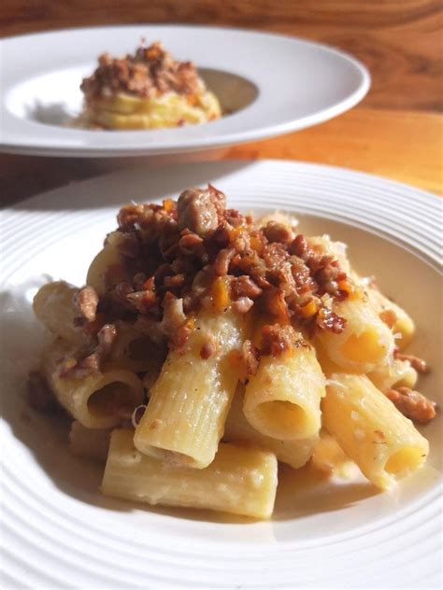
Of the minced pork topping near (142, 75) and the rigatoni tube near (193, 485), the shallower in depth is the rigatoni tube.
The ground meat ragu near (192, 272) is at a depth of 30.3 centimeters.
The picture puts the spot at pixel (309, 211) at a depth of 39.4 centimeters.
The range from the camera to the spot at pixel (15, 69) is 53.4 centimeters.
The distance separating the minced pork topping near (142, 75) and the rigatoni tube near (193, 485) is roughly 27.5 centimeters.
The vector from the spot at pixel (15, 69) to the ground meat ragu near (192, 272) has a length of 27.6 centimeters.
